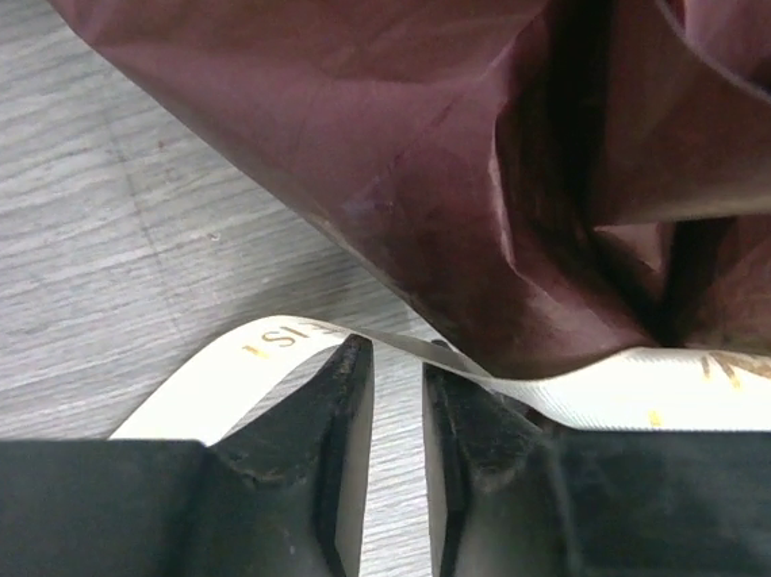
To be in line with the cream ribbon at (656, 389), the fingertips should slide 4.2 centimetres right.
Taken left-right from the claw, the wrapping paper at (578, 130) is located 2.8 centimetres right.
